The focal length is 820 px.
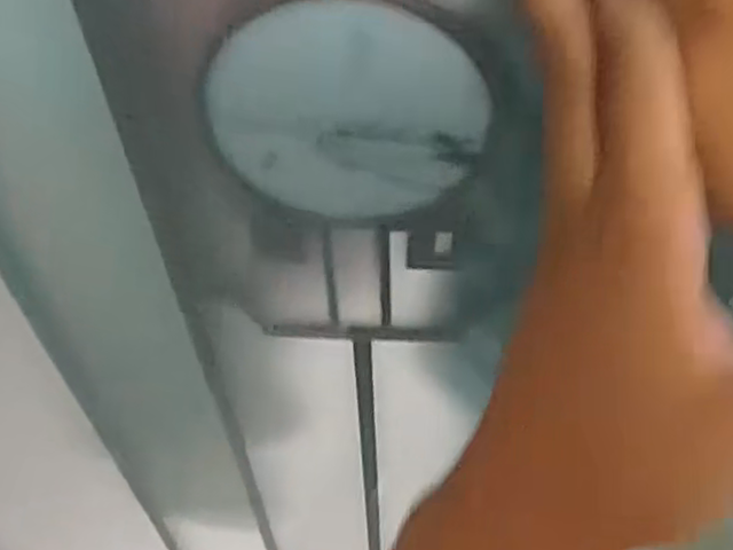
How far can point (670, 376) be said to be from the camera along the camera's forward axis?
0.603ft

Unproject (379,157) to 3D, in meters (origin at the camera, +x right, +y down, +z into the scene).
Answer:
(0.005, -0.044, 0.308)

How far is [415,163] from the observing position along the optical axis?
0.307 meters

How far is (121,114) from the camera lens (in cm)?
29.1

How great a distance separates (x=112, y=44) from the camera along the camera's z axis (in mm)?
269

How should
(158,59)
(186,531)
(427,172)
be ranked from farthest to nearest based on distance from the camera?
(186,531), (427,172), (158,59)

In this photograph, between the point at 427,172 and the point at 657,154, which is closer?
the point at 657,154

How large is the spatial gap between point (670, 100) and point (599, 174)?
24 mm

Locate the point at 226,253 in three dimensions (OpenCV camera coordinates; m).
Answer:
(-0.060, -0.009, 0.354)

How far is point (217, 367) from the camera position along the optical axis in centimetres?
41.5

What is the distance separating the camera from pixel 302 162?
0.311m

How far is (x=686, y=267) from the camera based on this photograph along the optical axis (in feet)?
0.610

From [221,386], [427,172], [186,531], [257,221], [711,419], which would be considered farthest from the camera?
[186,531]

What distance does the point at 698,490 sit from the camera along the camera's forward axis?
0.179m

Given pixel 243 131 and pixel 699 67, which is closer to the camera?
pixel 699 67

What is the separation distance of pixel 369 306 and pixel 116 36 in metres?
0.161

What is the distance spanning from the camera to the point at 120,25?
264 mm

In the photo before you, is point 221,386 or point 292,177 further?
point 221,386

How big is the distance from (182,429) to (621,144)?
377 mm

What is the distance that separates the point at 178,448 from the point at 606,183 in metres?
0.387

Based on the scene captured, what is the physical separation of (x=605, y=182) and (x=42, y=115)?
0.231 metres

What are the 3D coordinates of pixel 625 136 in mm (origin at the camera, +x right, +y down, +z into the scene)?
(61, -32, 192)

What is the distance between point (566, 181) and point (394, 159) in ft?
0.361
